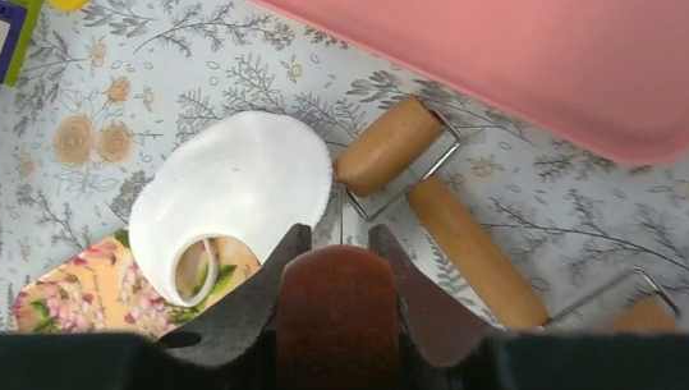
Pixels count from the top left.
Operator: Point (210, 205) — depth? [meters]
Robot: 0.327
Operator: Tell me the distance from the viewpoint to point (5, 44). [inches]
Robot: 16.7
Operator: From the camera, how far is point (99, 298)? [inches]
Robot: 15.4
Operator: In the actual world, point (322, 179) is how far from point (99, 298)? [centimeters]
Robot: 19.7
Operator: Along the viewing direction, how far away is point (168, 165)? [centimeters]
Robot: 34.8
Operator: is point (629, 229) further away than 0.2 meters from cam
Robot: yes
